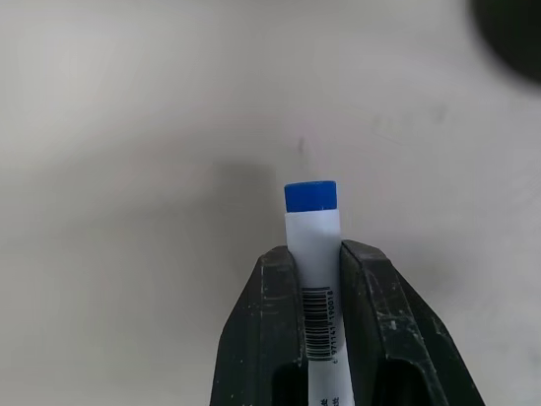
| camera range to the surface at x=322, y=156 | 132 millimetres |
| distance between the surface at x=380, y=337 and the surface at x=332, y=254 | 32 millimetres |
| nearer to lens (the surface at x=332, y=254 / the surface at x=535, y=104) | the surface at x=332, y=254 |
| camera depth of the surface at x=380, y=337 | 64 millimetres |
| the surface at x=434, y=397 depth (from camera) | 56 millimetres |
